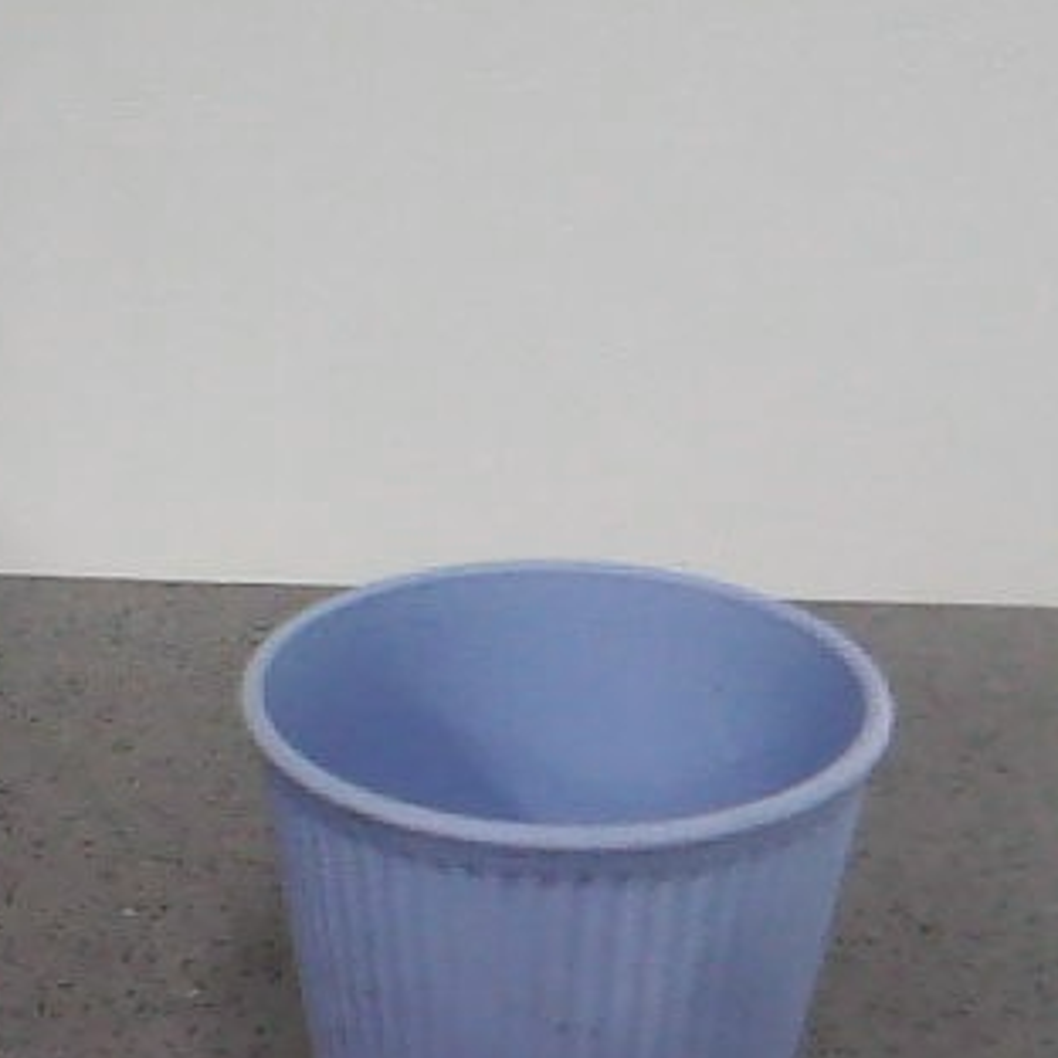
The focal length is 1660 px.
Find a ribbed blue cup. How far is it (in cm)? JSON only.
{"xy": [564, 785], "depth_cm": 25.1}
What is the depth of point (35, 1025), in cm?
33.4
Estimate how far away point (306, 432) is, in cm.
50.5
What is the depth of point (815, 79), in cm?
43.3
